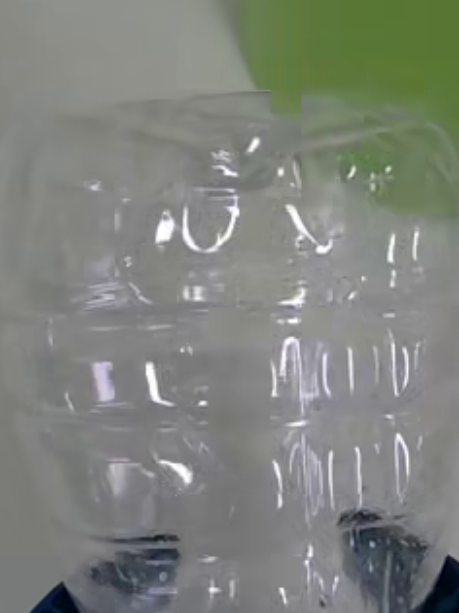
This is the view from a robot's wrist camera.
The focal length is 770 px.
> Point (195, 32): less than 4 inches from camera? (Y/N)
N
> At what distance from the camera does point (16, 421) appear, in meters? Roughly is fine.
0.22
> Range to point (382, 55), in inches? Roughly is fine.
8
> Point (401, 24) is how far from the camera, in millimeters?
187
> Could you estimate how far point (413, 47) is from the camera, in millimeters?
191
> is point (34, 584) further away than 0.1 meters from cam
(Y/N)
Y
